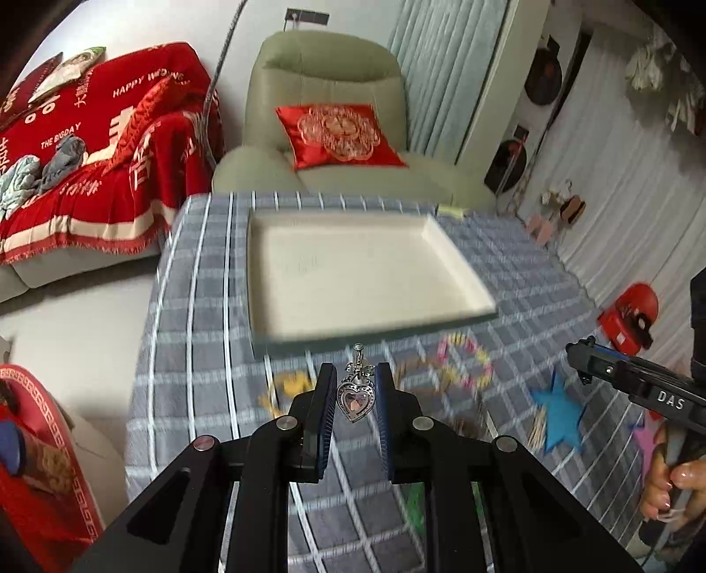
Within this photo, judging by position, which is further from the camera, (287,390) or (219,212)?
(219,212)

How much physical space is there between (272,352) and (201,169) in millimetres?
723

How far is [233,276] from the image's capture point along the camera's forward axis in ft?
0.975

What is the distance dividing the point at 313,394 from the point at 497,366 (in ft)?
0.893

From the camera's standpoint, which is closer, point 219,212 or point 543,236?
point 219,212

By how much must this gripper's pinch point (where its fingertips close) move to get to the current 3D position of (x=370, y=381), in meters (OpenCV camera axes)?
(0.007, 0.006, 0.002)

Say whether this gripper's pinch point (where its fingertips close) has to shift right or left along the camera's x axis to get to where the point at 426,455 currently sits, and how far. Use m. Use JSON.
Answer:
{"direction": "right", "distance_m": 0.021}

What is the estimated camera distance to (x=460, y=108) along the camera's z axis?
960 mm

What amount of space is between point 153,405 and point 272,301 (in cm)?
16.6

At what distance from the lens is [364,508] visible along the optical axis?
0.169 metres

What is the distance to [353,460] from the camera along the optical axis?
196mm

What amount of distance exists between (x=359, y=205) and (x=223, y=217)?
240mm

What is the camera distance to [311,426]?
0.263 feet

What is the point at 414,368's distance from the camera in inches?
10.53

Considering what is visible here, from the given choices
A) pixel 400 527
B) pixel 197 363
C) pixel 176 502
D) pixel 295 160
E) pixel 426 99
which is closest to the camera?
pixel 176 502

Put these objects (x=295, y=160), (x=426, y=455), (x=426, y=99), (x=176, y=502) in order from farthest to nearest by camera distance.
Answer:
(x=426, y=99) → (x=295, y=160) → (x=426, y=455) → (x=176, y=502)

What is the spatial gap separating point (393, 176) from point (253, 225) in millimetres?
628

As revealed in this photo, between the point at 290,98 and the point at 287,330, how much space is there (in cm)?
109.5

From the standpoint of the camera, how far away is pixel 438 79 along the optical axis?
3.099 ft

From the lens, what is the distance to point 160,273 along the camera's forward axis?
272 mm

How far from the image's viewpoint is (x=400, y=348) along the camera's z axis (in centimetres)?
28.1

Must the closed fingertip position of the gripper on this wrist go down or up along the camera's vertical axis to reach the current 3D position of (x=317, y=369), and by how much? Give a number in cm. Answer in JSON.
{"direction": "down", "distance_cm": 2.8}

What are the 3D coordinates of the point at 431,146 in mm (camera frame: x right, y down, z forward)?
(376, -773, 1158)

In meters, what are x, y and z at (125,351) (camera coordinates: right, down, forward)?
(-0.801, 0.172, 0.682)

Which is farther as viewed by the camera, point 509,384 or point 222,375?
point 509,384

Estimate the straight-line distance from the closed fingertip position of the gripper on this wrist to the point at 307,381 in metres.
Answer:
0.119

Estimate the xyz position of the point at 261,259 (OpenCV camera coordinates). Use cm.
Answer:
(-11.8, -5.3, 32.2)
